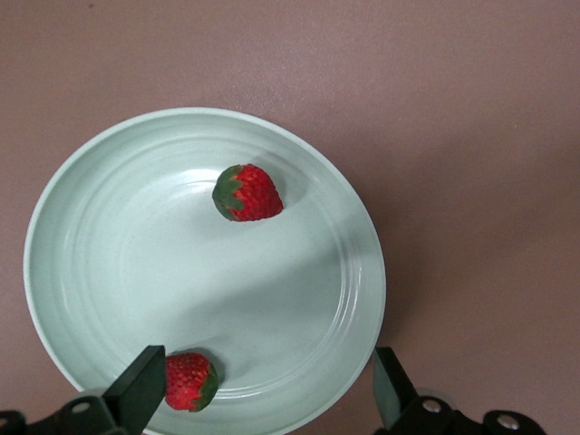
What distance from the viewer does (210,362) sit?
8.51 inches

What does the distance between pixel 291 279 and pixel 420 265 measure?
0.257ft

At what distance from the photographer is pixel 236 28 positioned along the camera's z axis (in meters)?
0.187

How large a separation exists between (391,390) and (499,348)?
14.2 centimetres

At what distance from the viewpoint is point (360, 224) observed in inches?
7.36

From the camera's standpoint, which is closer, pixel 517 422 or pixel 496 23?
pixel 517 422

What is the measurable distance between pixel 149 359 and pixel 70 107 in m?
0.151

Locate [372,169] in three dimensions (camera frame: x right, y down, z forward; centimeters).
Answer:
(4.5, -3.0, 20.2)

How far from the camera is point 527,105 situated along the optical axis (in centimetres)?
19.2

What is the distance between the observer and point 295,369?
220 mm

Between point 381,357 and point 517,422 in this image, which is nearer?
point 517,422

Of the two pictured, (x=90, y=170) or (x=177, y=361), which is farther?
(x=177, y=361)

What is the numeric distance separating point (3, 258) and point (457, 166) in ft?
0.919

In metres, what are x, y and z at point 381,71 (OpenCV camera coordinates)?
(0.049, -0.082, 0.190)

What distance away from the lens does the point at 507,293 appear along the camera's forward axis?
0.214m

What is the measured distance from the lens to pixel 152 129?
18.0cm

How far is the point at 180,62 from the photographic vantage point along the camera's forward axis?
19.2cm

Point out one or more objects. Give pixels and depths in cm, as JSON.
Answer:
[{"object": "plate", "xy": [90, 273], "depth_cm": 20.8}]
